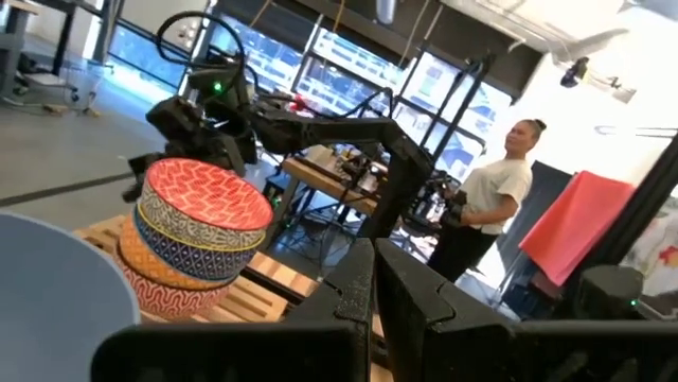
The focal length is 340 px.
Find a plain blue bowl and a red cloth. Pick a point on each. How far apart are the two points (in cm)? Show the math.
Plain blue bowl: pixel (69, 304), depth ≈ 18.9 cm
Red cloth: pixel (575, 222), depth ≈ 330.6 cm
Difference in the image plane ≈ 243.1 cm
Depth difference = 330.6 − 18.9 = 311.7 cm
Distance = √(difference in the image plane² + depth difference²) = √(243.1² + 311.7²) = 395.3 cm
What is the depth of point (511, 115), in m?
4.71
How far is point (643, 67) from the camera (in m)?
3.64
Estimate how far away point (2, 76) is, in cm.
277.2
